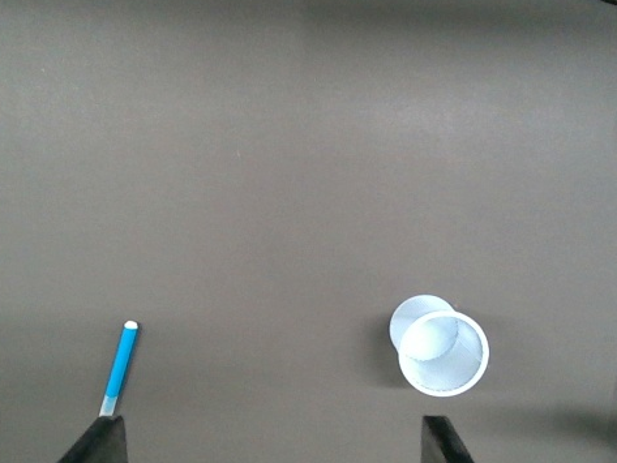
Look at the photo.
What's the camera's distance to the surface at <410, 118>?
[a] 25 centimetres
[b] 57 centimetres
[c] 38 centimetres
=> [b]
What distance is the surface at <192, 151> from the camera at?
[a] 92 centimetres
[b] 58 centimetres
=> [b]
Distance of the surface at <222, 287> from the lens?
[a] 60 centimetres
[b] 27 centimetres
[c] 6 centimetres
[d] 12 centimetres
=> [a]
